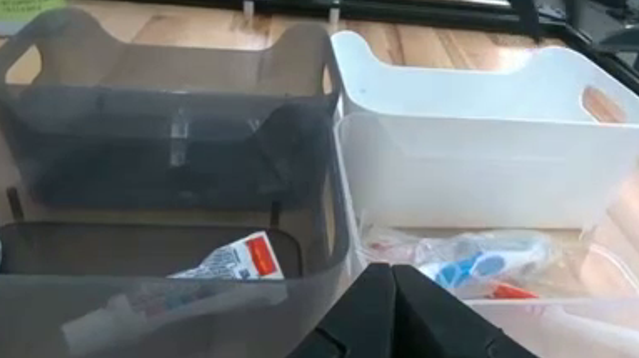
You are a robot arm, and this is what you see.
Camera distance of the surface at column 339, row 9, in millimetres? 708 millimetres
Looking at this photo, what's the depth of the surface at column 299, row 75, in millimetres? 423 millimetres
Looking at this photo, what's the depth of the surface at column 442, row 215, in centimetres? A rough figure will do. 34 centimetres
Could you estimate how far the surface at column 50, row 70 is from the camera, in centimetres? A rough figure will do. 38 centimetres
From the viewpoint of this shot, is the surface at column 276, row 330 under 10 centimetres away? No
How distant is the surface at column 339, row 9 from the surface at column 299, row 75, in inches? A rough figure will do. 13 inches
